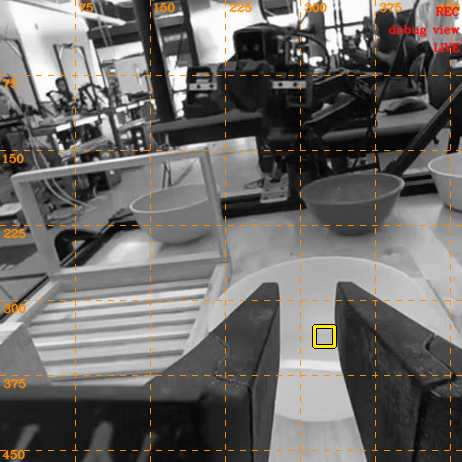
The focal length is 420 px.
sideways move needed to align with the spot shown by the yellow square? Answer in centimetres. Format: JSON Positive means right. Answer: {"right_cm": 3.7}
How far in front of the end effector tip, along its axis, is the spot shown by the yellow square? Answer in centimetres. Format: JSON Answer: {"result_cm": 23.7}
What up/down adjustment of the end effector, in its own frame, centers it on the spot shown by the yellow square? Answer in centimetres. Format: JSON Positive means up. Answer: {"up_cm": -16.7}
